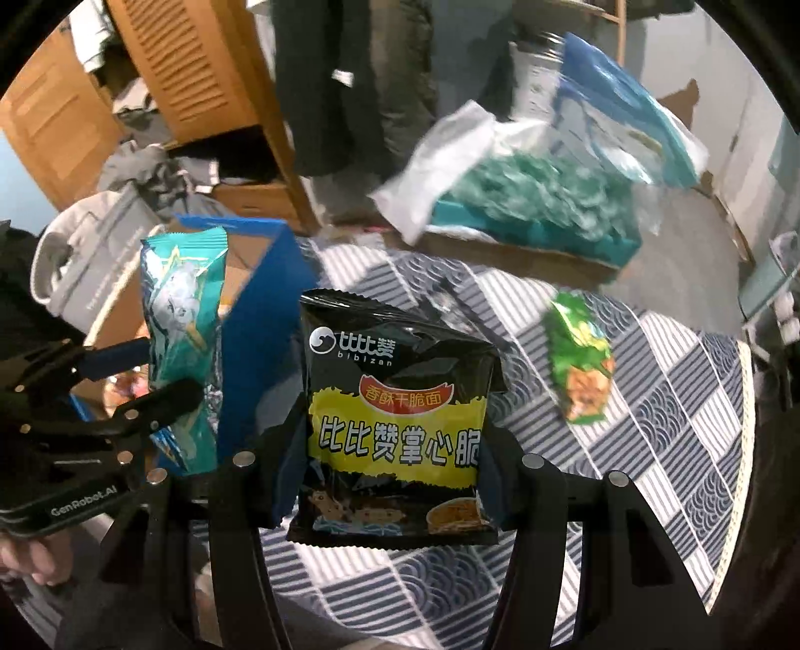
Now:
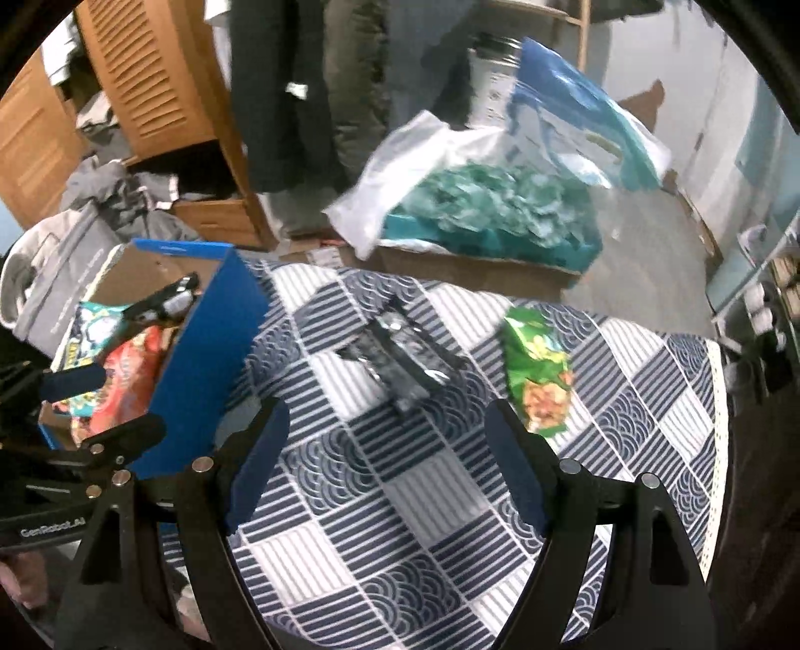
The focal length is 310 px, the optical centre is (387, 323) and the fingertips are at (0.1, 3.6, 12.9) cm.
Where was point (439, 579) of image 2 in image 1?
[473, 563]
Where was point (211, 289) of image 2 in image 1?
[261, 265]
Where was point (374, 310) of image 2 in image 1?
[423, 292]
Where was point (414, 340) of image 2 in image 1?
[463, 322]
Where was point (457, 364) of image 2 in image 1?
[504, 348]
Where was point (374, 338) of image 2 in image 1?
[424, 317]
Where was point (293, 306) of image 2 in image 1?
[342, 285]
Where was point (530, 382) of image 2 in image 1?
[574, 368]
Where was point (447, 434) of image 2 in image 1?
[491, 416]
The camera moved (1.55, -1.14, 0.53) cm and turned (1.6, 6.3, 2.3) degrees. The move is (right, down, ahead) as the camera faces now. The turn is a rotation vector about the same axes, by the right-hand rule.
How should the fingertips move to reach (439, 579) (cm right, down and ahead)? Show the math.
In image 1: (473, 563)
Lens distortion: too large to triangulate
Depth ≈ 20.5 cm
Right of the camera ≈ 4.7 cm
Down from the camera ≈ 23.2 cm
Offset = (right, down, depth) - fingertips = (4.7, 23.2, 20.5) - (0.1, 3.6, 12.9) = (4.6, 19.6, 7.6) cm
Between the fingers? no
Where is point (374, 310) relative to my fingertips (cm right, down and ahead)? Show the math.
In image 1: (423, 292)
Lens distortion: small
Without the rotation = (423, 292) rotated by (-1.6, -6.3, -2.3) degrees = (388, 300)
Disparity in x = 388 - 374 = 14 px
Pixels from centre = 388 - 387 = 1 px
Depth = (focal length × move right - pixels from centre × move ahead) / disparity = (310 × 1.55 - 1 × 0.53) / 14 = (480.5 - 0.53) / 14 = 479.97 / 14 = 34.3 cm
Right of the camera = (x - centre x) × depth / focal length = (374 - 387) × 34.3 / 310 = -1.4 cm
Down from the camera = (y - centre y) × depth / focal length = (310 - 323) × 34.3 / 310 = -1.4 cm
Offset = (right, down, depth) - fingertips = (-1.4, -1.4, 34.3) - (0.1, 3.6, 12.9) = (-1.5, -5.0, 21.4) cm
Between the fingers? no
